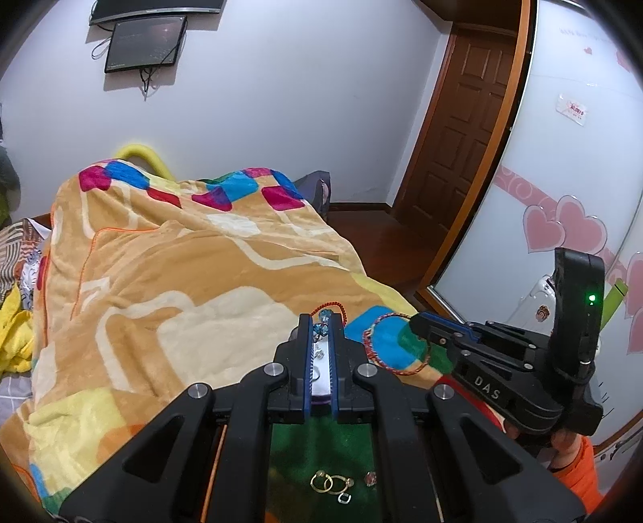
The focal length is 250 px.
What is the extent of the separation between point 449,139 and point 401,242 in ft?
3.12

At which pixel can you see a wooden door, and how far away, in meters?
[462,132], 1.494 meters

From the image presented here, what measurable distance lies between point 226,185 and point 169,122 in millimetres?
772

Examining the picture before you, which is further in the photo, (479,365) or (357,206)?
(357,206)

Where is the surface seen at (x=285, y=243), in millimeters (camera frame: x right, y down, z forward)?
(-88, -37, 592)

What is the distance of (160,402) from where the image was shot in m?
0.16

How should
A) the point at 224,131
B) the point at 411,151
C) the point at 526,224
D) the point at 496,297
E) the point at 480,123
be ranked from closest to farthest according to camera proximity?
1. the point at 526,224
2. the point at 496,297
3. the point at 224,131
4. the point at 480,123
5. the point at 411,151

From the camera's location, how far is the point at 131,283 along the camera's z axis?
265 mm

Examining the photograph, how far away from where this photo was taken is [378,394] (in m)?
0.07

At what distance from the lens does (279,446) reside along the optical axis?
0.573 ft

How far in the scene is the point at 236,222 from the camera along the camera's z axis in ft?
2.03

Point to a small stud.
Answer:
[370, 479]

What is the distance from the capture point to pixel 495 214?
93.7 centimetres

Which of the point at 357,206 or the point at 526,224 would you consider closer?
the point at 526,224

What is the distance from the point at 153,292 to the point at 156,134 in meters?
1.22

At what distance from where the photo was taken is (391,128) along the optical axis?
70.20 inches

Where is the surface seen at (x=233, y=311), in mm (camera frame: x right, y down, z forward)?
(-113, 67, 298)

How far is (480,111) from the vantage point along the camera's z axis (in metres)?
1.31

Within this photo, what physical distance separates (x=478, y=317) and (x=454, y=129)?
142.4cm
